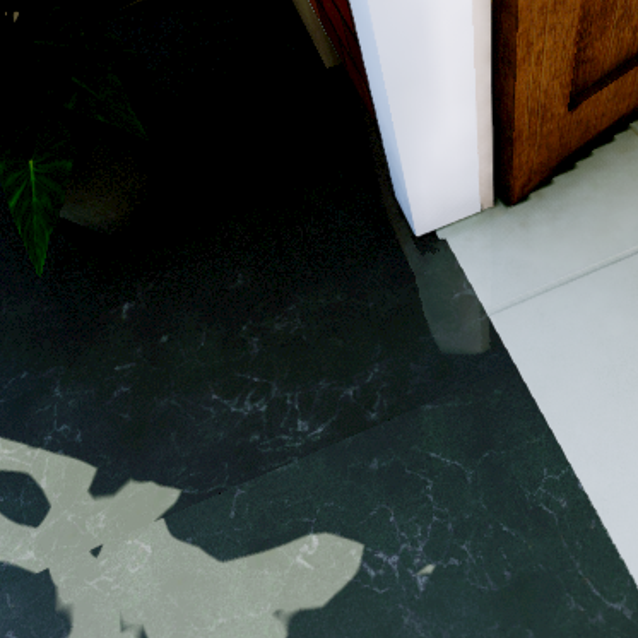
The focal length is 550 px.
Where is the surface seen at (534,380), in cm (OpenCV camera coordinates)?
(38, 11, 93)

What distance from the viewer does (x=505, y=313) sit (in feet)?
3.28

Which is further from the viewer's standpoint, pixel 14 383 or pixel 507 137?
pixel 14 383

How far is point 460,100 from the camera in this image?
856mm

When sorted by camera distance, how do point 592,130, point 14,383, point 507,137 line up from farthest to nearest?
point 14,383, point 592,130, point 507,137

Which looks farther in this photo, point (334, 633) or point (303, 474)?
point (303, 474)

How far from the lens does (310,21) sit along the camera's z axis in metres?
1.89

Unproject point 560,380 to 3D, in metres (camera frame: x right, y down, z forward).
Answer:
(0.42, 0.11, 0.92)

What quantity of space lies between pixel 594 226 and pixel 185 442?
0.89m

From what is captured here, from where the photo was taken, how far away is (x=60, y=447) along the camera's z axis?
3.73 feet

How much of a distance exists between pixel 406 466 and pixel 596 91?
0.79 metres

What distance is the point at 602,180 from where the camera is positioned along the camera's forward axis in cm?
107

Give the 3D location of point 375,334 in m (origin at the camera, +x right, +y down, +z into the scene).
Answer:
(0.11, 0.02, 1.06)

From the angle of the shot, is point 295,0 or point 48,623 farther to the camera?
point 295,0

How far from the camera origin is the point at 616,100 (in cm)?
102

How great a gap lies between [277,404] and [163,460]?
22 centimetres

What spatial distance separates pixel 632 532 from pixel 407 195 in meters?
0.67

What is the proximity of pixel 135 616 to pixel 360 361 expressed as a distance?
1.70 feet

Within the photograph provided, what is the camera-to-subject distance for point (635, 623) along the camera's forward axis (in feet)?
2.44

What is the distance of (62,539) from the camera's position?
1049mm

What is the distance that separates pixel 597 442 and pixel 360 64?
92 centimetres

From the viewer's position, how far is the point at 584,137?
1.06m

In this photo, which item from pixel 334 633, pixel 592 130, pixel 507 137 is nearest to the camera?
pixel 334 633
